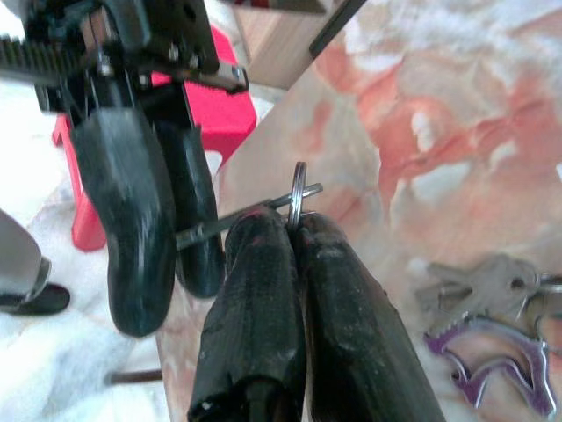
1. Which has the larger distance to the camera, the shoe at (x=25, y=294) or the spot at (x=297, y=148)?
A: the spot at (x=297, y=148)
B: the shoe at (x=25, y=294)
B
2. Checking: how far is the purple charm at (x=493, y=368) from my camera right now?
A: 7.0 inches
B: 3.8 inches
A
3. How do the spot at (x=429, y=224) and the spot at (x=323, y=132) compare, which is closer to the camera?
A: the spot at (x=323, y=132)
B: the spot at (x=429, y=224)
B
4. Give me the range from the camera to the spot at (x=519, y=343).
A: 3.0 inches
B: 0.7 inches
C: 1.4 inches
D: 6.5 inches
D
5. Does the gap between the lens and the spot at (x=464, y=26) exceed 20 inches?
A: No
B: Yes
A
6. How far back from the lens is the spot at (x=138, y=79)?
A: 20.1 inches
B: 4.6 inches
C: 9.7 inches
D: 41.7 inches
B
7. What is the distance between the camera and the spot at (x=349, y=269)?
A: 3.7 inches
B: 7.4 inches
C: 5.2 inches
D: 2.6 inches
D
